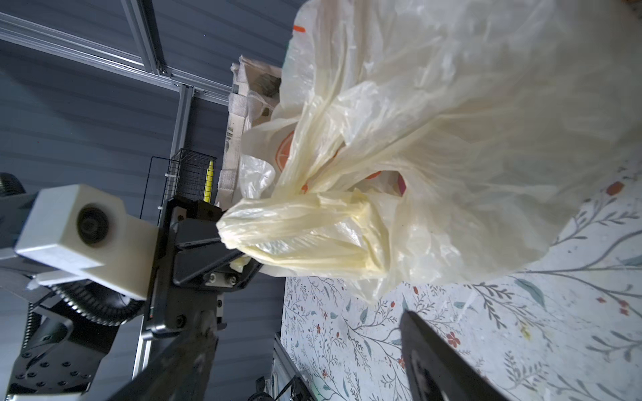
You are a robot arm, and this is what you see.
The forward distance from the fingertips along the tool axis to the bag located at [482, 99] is 4 centimeters.
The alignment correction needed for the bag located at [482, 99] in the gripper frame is 7 centimeters to the right and 8 centimeters up.
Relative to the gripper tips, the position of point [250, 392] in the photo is lower.
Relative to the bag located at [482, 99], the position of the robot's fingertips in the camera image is lower.
